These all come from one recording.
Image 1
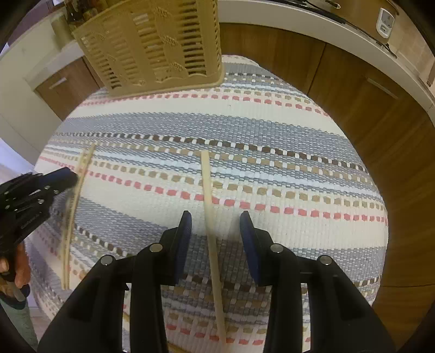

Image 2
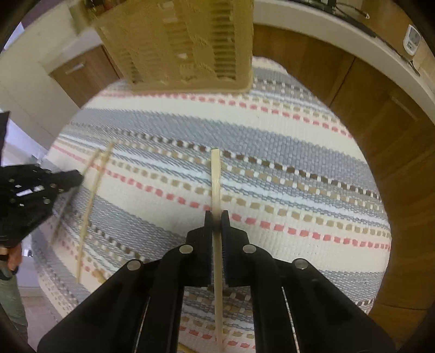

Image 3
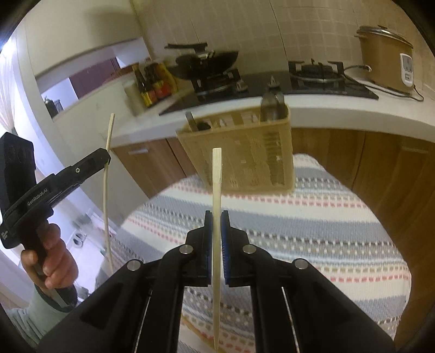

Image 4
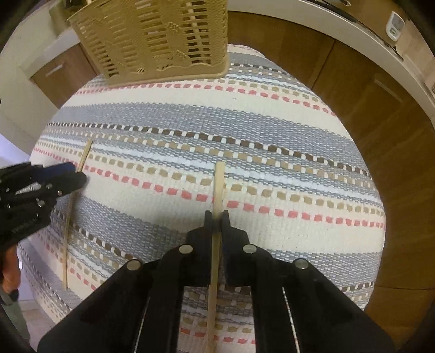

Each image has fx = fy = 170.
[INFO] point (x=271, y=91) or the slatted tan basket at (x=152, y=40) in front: the slatted tan basket at (x=152, y=40)
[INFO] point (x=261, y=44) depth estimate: 247 millimeters
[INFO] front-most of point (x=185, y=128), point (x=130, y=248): point (x=130, y=248)
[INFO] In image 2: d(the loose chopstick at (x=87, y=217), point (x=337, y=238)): 281 millimeters
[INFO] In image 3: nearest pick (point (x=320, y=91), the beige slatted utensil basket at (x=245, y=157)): the beige slatted utensil basket at (x=245, y=157)
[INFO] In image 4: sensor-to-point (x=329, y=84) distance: 285 millimeters
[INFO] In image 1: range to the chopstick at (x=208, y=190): 145 millimeters
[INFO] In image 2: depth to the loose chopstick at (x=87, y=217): 158 millimeters
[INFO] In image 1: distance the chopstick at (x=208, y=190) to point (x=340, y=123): 486 millimeters
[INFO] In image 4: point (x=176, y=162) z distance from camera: 148 millimeters
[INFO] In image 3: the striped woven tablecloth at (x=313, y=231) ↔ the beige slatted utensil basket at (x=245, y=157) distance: 160 millimeters
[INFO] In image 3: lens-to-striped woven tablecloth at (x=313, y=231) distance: 218 millimeters
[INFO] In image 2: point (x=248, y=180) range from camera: 153 millimeters
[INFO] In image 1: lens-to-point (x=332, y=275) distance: 53 millimeters
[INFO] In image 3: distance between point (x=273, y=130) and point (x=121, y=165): 814 millimeters
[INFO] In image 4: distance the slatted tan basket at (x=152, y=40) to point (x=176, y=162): 139 millimeters
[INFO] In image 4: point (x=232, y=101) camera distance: 167 millimeters
